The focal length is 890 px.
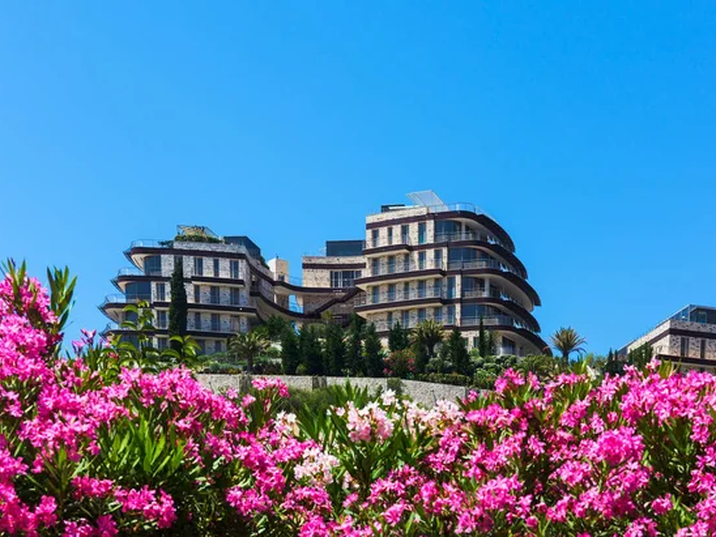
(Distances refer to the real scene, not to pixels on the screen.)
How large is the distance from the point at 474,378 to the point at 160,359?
5967 centimetres

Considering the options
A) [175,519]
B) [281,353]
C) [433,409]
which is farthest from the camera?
[281,353]

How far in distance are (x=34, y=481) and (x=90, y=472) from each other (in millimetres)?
404

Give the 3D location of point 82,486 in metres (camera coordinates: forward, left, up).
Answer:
(6.42, 1.99, -1.58)

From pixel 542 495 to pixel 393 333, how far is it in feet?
234

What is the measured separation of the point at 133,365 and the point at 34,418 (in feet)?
9.20

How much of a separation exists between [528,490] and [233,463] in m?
2.51

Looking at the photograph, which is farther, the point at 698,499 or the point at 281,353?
the point at 281,353

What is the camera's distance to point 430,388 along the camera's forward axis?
6128 cm

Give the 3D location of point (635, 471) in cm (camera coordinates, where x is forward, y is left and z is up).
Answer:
(700, -219, -160)

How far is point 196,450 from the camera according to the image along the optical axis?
23.6 feet

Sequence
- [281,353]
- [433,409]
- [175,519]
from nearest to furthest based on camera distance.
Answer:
1. [175,519]
2. [433,409]
3. [281,353]

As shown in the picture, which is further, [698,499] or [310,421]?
[310,421]

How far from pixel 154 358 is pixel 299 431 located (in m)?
2.67

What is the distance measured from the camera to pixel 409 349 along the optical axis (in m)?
75.1

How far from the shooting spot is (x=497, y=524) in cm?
689

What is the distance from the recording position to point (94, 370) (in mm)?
9328

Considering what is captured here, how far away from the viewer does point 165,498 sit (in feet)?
21.5

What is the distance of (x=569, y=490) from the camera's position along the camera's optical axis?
7.21 metres

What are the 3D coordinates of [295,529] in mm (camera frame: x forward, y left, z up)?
(7578, 530, -2232)

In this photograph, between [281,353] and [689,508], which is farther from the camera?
[281,353]

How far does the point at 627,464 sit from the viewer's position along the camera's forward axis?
22.6ft

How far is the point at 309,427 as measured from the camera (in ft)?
27.1
